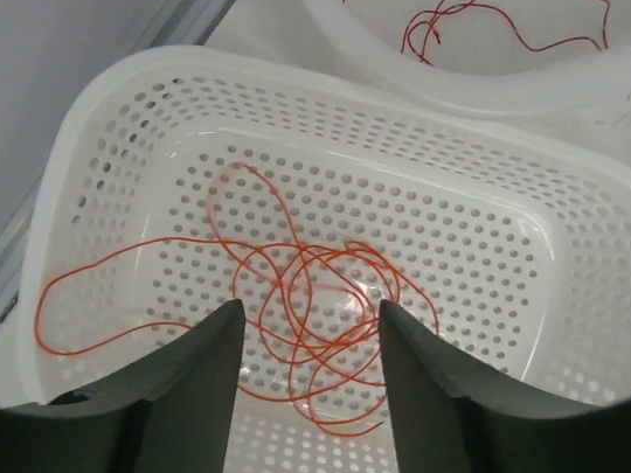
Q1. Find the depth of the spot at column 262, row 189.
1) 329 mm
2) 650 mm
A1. 1)

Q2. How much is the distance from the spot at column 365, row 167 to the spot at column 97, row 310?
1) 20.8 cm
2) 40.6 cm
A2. 1)

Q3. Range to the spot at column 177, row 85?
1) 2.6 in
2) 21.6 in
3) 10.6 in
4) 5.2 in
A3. 3)

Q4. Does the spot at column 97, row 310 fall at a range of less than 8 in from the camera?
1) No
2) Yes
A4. 1)

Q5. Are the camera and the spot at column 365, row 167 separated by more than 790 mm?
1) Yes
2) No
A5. 2)

